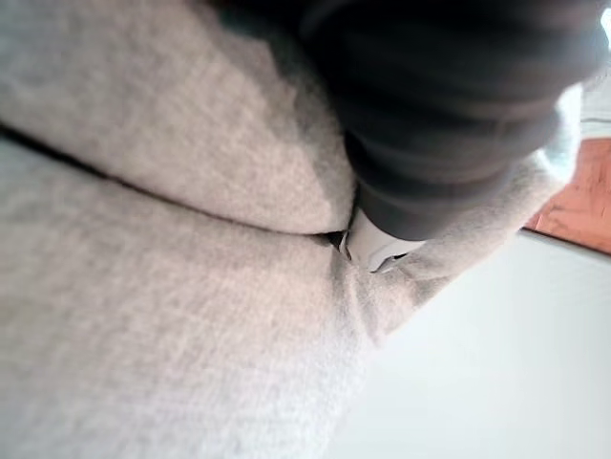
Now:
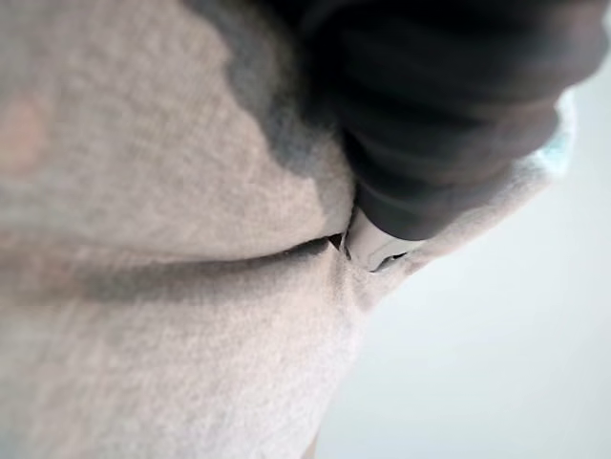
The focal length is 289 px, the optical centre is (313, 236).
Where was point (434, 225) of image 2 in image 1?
on the gripper
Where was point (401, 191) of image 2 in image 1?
on the gripper
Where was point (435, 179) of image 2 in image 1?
on the gripper
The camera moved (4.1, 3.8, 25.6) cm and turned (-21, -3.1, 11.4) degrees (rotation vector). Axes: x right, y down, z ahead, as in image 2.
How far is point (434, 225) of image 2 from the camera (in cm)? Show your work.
In image 1: it moves with the camera, so can't triangulate
Depth by eye ~ 7.2 cm
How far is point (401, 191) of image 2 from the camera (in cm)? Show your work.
In image 1: it moves with the camera, so can't triangulate
Depth by eye ~ 6.8 cm
